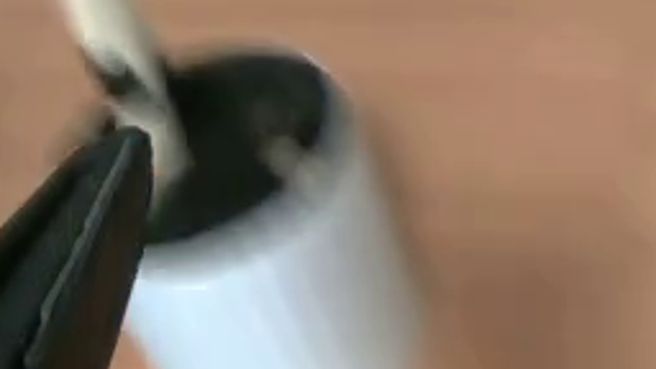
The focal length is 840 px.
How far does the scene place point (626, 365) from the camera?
1.586ft

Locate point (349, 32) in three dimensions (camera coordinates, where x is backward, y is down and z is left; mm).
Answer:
(-782, -143, -22)

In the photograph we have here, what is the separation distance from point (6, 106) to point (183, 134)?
480mm

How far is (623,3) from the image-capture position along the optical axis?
721 millimetres

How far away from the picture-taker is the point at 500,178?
611mm

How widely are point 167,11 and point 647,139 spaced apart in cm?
50.4

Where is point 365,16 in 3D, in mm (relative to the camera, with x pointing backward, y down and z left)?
(-796, -160, -37)

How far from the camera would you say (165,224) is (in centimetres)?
36.9

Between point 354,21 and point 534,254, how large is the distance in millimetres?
332

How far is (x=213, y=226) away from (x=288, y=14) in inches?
19.67

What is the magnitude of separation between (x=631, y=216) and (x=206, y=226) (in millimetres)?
325

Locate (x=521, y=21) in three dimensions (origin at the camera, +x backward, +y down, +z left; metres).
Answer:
(-0.735, -0.146, -0.174)

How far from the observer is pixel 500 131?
646mm

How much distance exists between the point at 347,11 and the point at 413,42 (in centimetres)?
8.9

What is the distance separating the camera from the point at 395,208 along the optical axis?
0.613 metres

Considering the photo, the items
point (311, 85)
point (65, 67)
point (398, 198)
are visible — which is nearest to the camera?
point (311, 85)

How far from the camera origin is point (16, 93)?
2.760ft

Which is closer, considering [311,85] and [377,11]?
[311,85]

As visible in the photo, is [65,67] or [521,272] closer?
[521,272]

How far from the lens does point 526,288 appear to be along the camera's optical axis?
0.538 m

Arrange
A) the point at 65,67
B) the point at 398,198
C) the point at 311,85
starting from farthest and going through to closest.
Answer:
the point at 65,67
the point at 398,198
the point at 311,85

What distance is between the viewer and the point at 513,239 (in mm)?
568

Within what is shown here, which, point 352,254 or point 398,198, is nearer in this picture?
point 352,254
